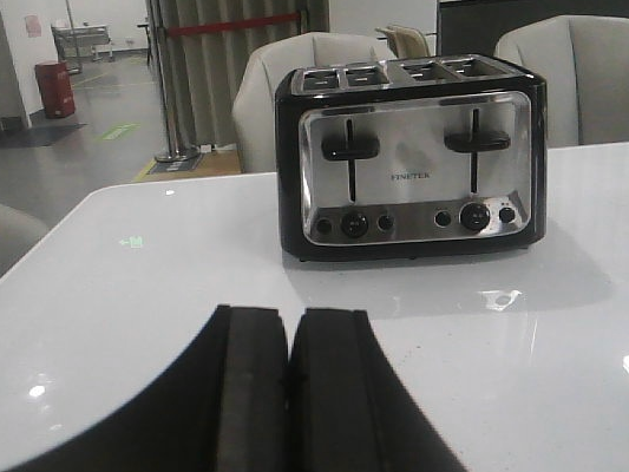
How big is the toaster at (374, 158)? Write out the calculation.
Physical size ≈ 24.8 cm
Edge pixels: (278, 163), (544, 151)
Apparent size = √((544 − 278)² + (163 − 151)²) = 266 px
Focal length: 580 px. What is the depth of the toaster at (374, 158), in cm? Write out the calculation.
Distance = focal length × physical size ÷ apparent size = 580 × 24.8 ÷ 266 = 54.1 cm
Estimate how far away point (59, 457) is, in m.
0.066
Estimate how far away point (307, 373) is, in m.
0.093
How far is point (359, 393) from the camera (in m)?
0.088
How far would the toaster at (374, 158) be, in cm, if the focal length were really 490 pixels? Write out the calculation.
Distance = focal length × physical size ÷ apparent size = 490 × 24.8 ÷ 266 = 45.7 cm
